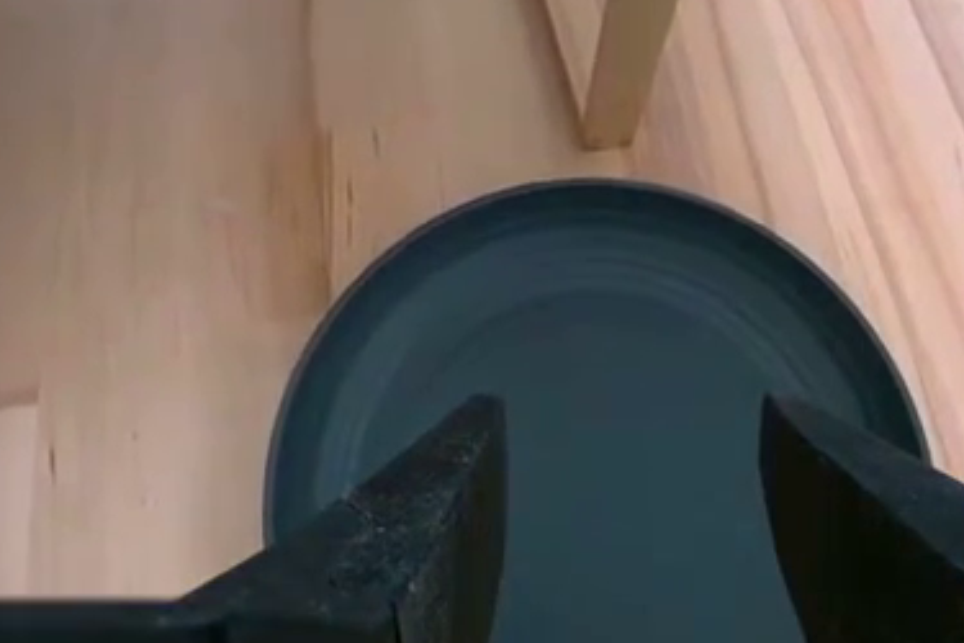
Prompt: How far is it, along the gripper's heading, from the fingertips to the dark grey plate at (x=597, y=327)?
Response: Roughly 157 millimeters

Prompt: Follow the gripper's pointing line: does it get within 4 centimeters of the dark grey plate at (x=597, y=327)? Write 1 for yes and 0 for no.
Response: 0

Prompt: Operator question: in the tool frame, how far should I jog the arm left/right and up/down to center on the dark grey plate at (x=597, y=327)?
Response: Right 1 millimeter, down 56 millimeters

